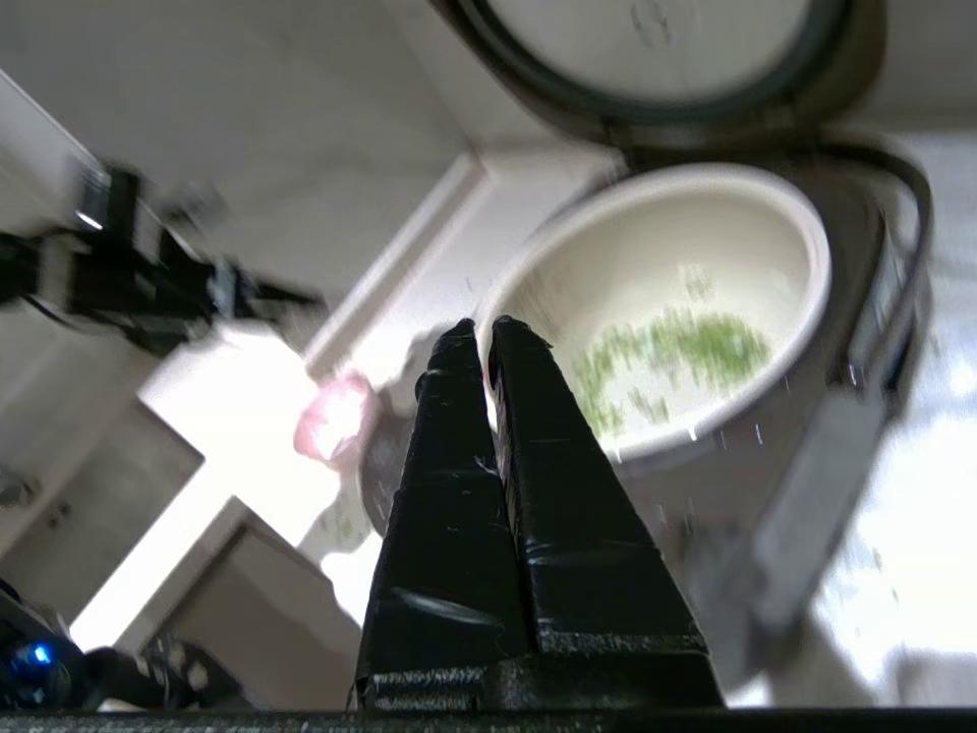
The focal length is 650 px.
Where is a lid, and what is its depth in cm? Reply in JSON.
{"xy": [677, 74], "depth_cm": 42.3}
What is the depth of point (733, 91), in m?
0.413
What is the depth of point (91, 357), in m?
1.249
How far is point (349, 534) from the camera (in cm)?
70.4
